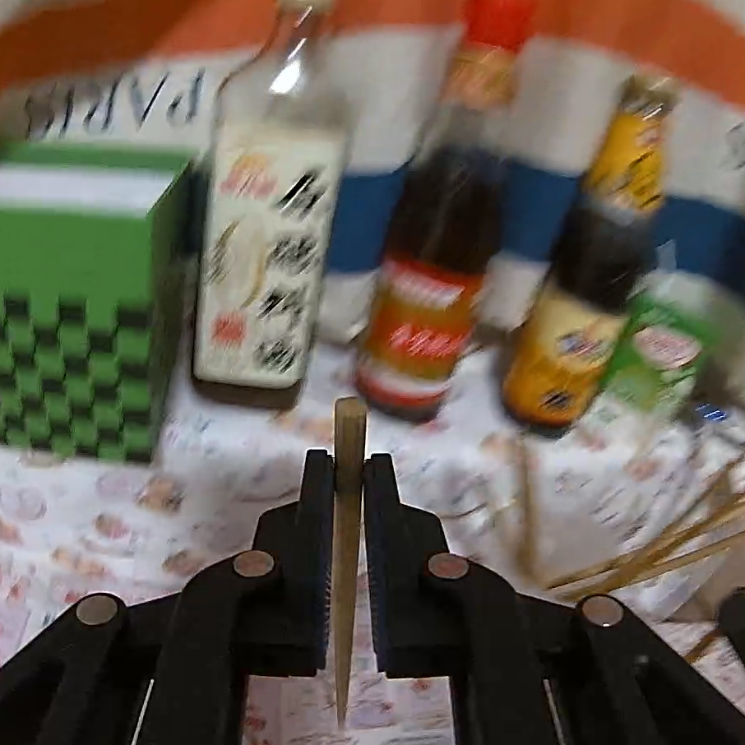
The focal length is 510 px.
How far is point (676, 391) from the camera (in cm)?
30.2
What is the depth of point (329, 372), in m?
0.334
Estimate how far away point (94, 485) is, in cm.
25.6
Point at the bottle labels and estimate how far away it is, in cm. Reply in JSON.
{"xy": [266, 261], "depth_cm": 24.0}
